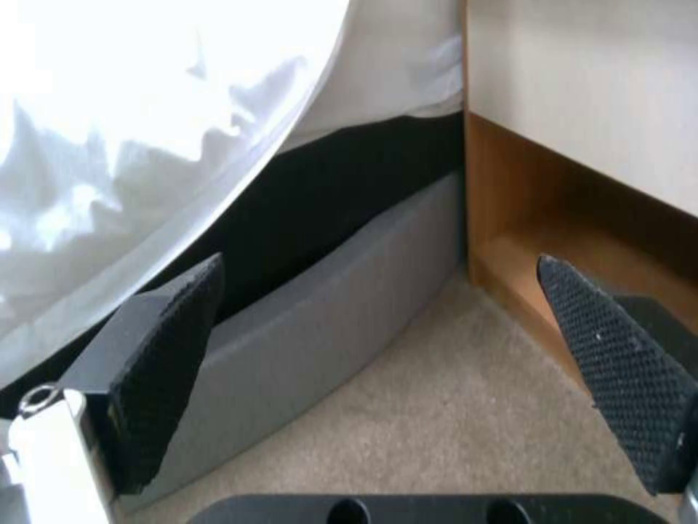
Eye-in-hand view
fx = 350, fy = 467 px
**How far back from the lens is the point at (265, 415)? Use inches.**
Around 22.2 in

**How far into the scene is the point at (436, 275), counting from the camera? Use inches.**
Around 26.1 in

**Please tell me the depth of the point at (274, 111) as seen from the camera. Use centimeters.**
Around 37.3 cm

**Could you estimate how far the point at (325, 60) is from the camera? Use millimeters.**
Around 365 mm

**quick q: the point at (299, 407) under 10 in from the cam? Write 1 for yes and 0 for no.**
0

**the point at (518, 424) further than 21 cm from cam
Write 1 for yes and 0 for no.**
1

